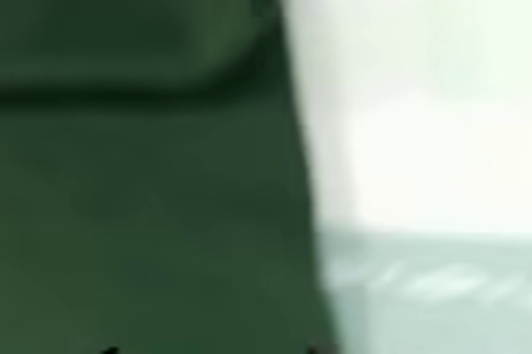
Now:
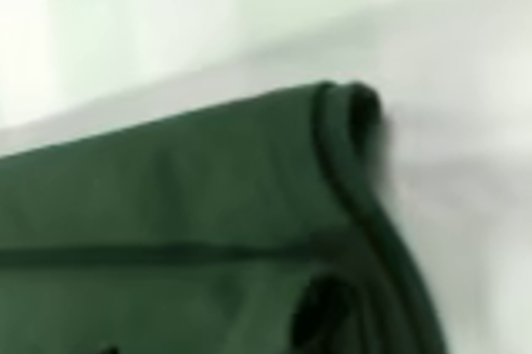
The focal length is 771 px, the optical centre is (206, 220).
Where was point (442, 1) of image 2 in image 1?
out of view
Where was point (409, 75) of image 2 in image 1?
out of view
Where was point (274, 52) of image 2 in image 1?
out of view
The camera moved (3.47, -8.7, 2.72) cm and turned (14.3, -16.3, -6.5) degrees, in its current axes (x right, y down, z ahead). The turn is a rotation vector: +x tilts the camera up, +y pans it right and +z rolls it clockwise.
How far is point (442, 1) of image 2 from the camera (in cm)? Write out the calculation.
Match in image 1: out of view, so can't triangulate
Depth ~ 15.4 cm
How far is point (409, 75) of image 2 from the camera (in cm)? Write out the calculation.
Match in image 1: out of view, so can't triangulate
Depth ~ 16.3 cm
